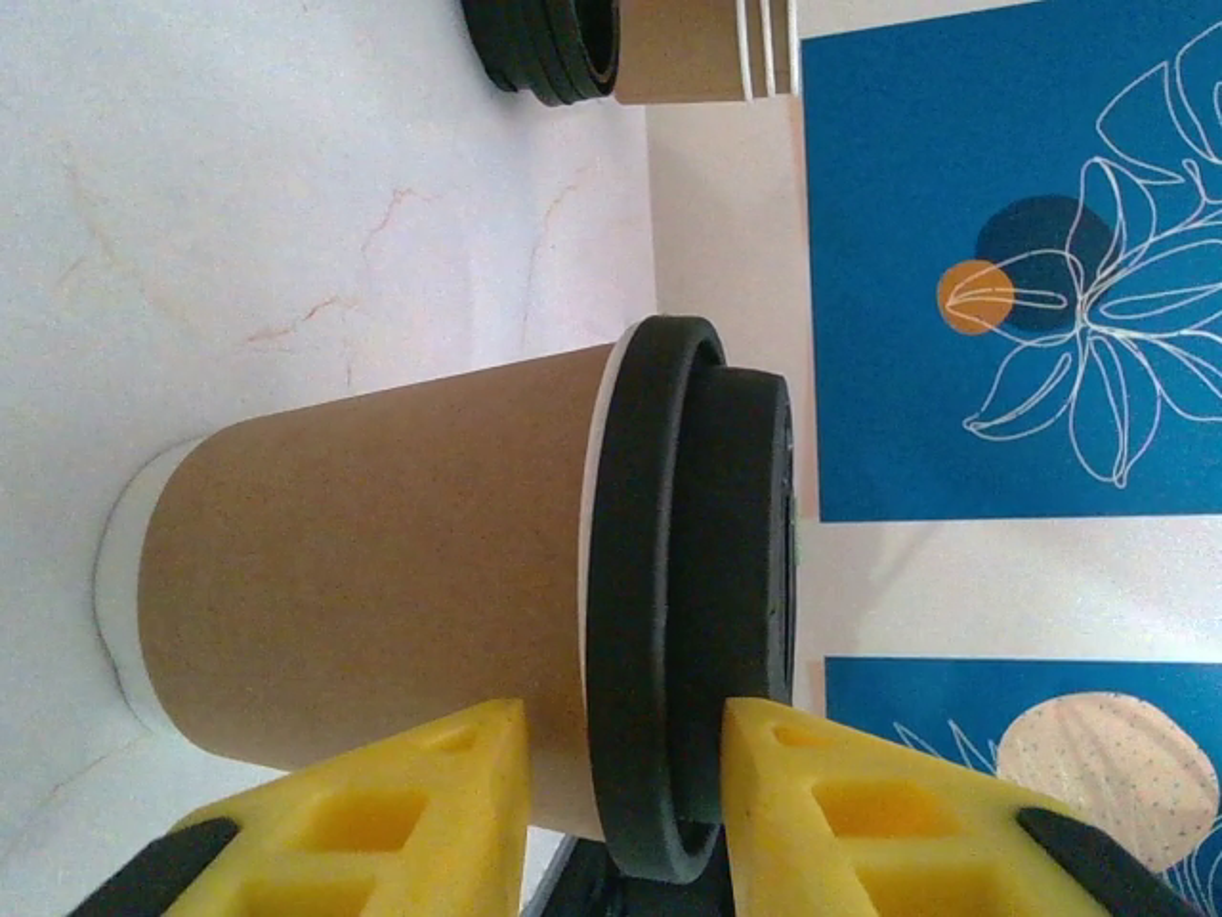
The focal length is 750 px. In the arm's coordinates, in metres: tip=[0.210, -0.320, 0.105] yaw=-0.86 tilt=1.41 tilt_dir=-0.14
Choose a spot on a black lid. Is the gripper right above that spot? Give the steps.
Black lid: pixel (690, 600)
Spot straight below the gripper: (624, 736)
Error right in the image: about -0.001 m
Error up in the image: about 0.017 m
Image right, in the arm's axes = (cos(yaw), sin(yaw)) = (cos(-0.86), sin(-0.86)) = (0.652, -0.758)
Image up, in the arm's axes = (-sin(yaw), cos(yaw)) = (0.758, 0.652)
Move = error right * image right + error up * image up = -0.001 * (0.652, -0.758) + 0.017 * (0.758, 0.652) = (0.012, 0.012) m
Goal = tip + move = (0.210, -0.320) + (0.012, 0.012) = (0.222, -0.308) m
Distance to move = sqrt(0.012^2 + 0.012^2) = 0.017 m
Lined up (within 0.02 m)? 0.017 < 0.02, so yes
